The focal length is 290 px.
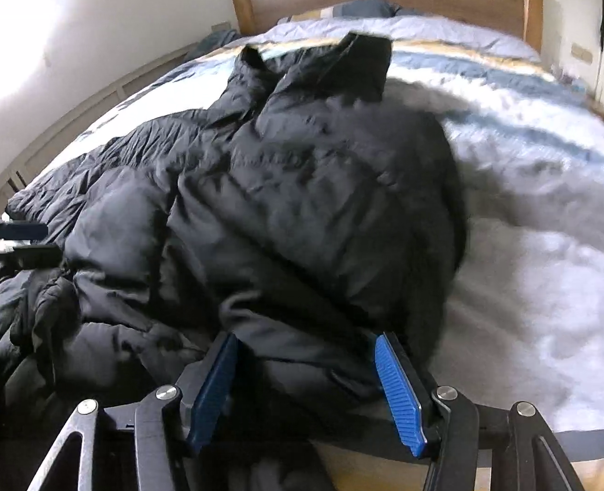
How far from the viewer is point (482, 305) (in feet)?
0.540

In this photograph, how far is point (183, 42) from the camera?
1565mm

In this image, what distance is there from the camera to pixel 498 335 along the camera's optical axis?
148mm

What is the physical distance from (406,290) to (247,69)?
440 millimetres

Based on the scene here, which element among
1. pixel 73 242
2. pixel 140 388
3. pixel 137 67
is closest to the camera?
pixel 140 388

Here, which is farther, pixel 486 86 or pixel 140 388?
pixel 486 86

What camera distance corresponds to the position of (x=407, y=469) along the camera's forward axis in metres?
0.112

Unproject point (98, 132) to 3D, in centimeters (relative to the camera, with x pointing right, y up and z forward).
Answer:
(-67.7, 38.9, 72.1)

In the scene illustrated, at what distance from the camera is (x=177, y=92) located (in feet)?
2.490

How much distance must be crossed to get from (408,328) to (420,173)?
3.71 inches

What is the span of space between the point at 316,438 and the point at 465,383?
0.094 metres

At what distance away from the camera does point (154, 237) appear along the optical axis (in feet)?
0.441

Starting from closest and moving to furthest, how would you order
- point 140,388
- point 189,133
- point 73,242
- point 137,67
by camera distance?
point 140,388 → point 73,242 → point 189,133 → point 137,67

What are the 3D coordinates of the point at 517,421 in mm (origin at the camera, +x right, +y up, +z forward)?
(60, -48, 51)

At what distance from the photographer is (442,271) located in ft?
0.454

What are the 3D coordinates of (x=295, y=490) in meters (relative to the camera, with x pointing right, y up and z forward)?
(-0.004, -0.108, 0.092)

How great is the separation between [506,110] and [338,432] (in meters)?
0.554

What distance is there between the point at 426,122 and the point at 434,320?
0.521 feet

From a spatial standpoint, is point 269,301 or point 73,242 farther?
point 73,242

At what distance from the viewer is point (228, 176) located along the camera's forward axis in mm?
150

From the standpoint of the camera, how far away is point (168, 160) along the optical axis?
6.87 inches

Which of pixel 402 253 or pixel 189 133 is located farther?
pixel 189 133

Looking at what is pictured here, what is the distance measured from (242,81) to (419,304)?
439 mm
